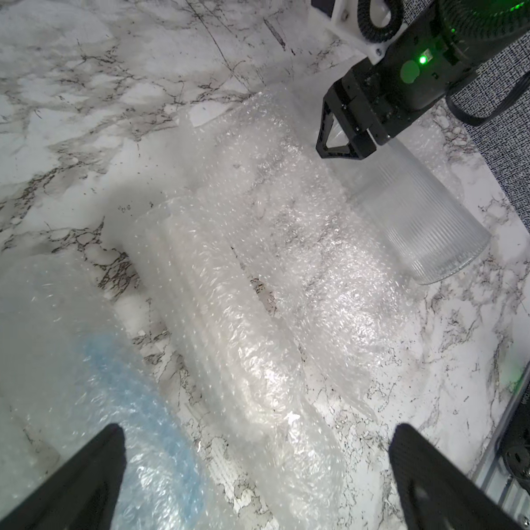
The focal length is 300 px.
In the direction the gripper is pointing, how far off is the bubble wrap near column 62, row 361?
The bubble wrap near column 62, row 361 is 6.8 cm ahead.
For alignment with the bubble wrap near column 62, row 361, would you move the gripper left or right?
I'm going with left.
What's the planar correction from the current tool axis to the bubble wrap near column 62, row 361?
Move the gripper 11.0 cm left and 3.4 cm down.
